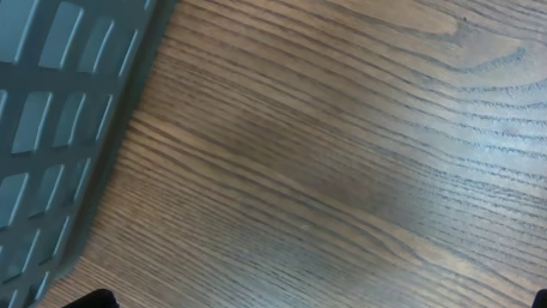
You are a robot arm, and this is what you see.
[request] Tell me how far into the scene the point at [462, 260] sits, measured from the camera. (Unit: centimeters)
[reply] 22.2
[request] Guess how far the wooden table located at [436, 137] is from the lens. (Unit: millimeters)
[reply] 222
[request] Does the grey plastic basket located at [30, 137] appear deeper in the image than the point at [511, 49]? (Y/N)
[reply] N
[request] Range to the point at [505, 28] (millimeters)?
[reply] 209
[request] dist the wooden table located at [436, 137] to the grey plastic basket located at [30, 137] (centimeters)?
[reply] 20.2
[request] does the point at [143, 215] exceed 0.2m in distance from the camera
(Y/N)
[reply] Y
